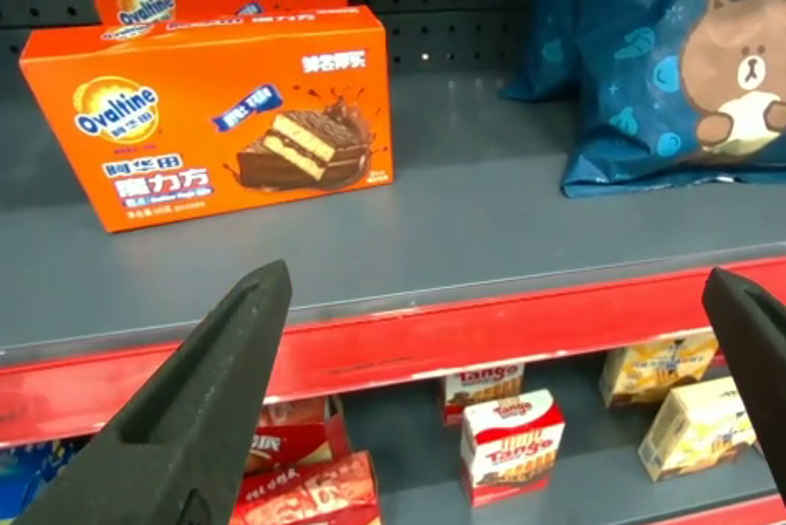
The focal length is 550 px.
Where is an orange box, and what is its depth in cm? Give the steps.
Pixel: (220, 116)
Edge pixels: (55, 132), (388, 107)
Size in the image = √((388 − 55)² + (132 − 107)²) = 334 px
Physical size ≈ 17.9 cm
Distance from the camera = focal length × physical size ÷ size in the image = 550 × 17.9 ÷ 334 = 29.5 cm
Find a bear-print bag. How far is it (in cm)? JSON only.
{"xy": [705, 72], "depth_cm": 32.9}
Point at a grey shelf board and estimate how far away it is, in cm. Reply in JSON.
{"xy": [467, 232], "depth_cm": 34.3}
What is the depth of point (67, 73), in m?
0.26
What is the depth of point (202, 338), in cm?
9.2
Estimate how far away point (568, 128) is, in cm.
44.4
